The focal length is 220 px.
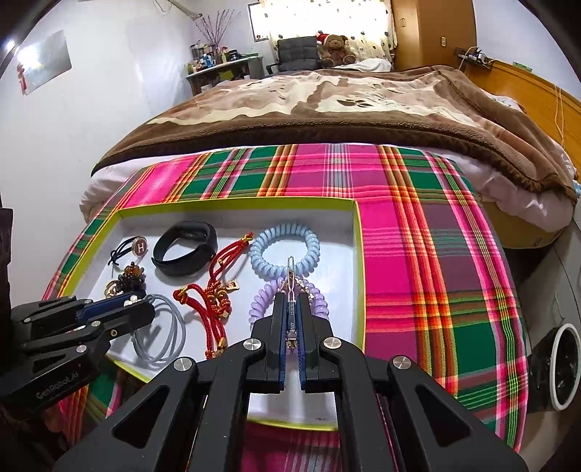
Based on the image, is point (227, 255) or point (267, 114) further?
point (267, 114)

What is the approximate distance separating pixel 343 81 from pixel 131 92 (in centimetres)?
158.5

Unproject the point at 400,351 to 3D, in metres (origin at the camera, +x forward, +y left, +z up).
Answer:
(0.114, -0.069, -0.067)

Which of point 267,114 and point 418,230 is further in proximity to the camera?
point 267,114

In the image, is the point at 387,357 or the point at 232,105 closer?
the point at 387,357

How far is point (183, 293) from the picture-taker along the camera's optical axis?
140 mm

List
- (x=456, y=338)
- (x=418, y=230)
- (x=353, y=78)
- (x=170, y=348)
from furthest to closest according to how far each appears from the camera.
(x=353, y=78), (x=418, y=230), (x=170, y=348), (x=456, y=338)

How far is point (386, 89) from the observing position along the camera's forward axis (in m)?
0.816

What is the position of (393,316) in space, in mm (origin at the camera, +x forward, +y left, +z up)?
(131, -69, -48)

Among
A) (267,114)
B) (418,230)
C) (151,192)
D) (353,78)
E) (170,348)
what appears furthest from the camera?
(353,78)

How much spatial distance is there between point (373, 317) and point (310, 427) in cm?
8.2

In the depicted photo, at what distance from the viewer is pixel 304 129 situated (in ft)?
1.317

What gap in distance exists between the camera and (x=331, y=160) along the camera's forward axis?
0.263 meters

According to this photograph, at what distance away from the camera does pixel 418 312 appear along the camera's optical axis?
12.8cm

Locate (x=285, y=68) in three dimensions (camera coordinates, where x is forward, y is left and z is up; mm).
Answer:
(1766, 33, 1784)

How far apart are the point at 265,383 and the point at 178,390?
0.095ft

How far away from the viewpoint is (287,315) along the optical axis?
10.6cm

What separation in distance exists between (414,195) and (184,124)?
76.6 centimetres

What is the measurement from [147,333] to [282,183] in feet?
0.669

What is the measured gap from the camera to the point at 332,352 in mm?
74

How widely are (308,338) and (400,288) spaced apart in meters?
0.094

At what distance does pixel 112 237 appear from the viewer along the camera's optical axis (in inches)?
8.46

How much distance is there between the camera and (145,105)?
1.318 m
